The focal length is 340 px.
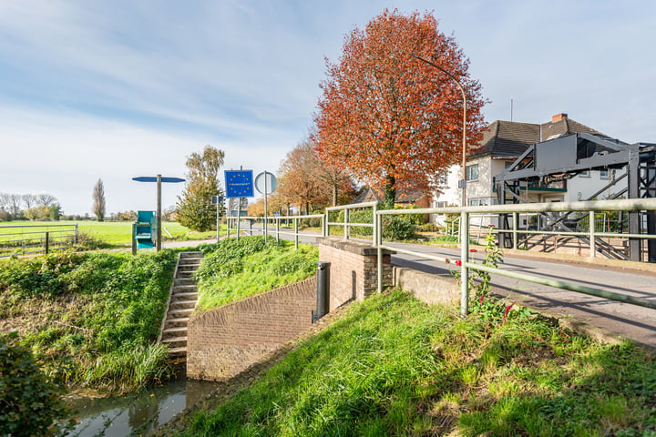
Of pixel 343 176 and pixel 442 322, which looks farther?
pixel 343 176

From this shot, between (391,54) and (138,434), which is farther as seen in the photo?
(391,54)

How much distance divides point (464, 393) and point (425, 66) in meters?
17.7

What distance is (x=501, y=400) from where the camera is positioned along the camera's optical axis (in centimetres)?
243

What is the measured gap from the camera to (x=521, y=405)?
2305 millimetres

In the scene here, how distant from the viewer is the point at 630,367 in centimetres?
236

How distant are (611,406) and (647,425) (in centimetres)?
17

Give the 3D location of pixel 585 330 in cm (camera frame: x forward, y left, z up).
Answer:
(291, -220, -96)

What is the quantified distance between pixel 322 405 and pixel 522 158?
12803mm

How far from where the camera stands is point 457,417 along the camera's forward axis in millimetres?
2479

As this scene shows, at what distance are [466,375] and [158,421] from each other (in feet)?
22.6

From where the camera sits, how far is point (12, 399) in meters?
2.98

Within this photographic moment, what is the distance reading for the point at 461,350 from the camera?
3.19 meters

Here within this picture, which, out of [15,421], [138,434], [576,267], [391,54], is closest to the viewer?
[15,421]

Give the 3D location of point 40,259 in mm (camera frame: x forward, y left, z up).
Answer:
(11602, 9777, -1379)

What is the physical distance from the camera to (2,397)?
2.84 meters

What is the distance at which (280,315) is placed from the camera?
26.4ft

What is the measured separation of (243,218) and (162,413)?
757 cm

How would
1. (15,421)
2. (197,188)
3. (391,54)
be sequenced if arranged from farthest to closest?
(197,188), (391,54), (15,421)

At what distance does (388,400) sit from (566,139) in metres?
12.1

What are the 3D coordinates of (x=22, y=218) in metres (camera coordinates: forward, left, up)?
(53.78, 48.20, -0.07)

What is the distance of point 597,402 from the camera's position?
6.96ft
